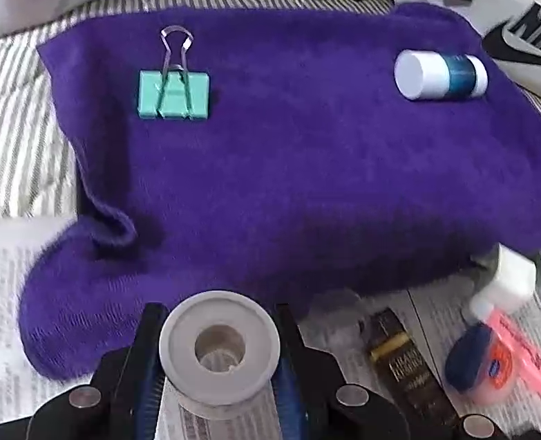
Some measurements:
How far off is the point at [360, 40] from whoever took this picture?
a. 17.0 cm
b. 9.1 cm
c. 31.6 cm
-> c
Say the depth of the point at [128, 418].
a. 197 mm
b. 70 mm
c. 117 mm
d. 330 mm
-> b
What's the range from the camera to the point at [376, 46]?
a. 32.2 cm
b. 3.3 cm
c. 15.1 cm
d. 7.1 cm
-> a
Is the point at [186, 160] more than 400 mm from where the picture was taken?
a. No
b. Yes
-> a
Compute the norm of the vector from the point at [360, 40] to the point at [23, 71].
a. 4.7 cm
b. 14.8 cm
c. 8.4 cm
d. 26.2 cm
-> d
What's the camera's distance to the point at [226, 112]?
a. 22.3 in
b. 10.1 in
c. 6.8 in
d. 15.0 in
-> b
